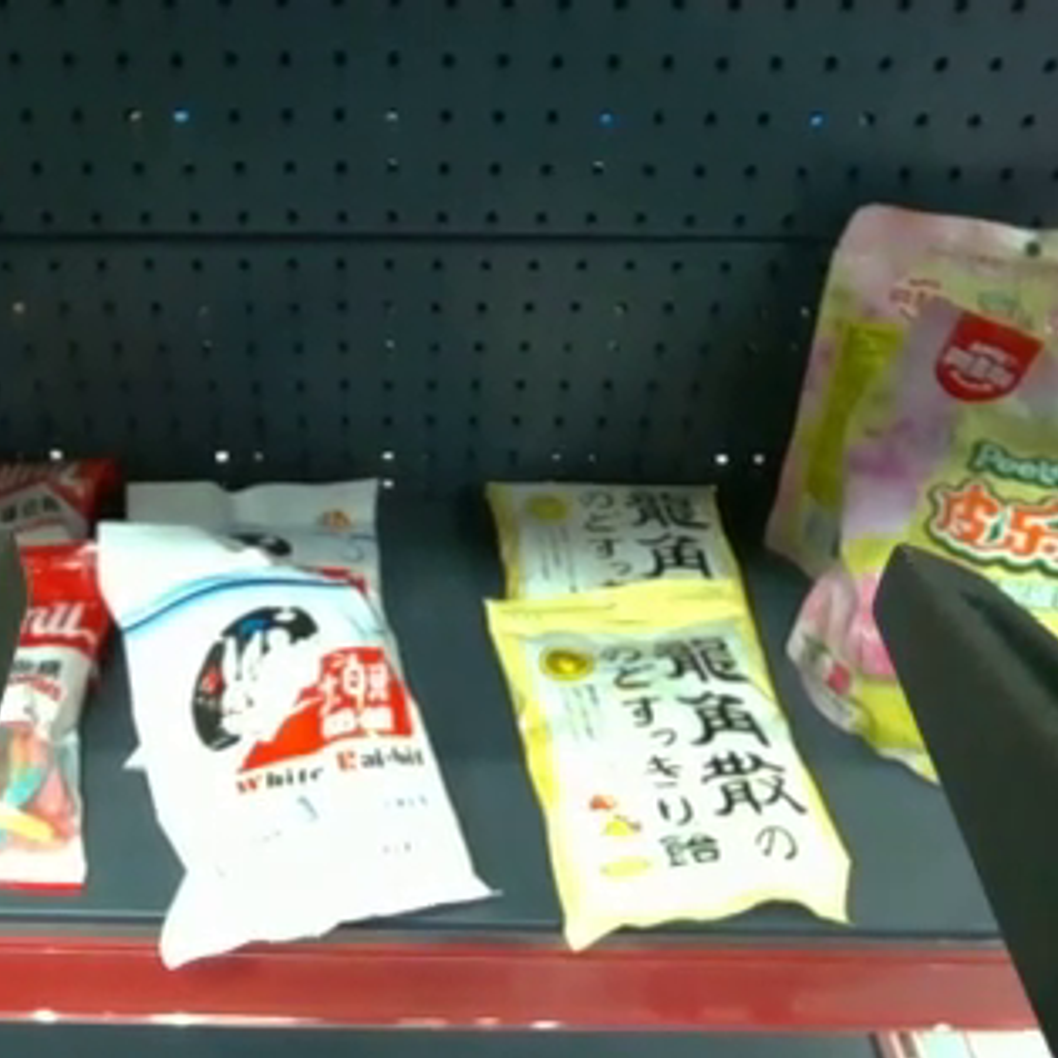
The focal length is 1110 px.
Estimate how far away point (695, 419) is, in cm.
59.5
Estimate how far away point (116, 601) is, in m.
0.478
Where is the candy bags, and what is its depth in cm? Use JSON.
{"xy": [294, 729], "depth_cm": 45.7}
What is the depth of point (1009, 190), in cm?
50.6
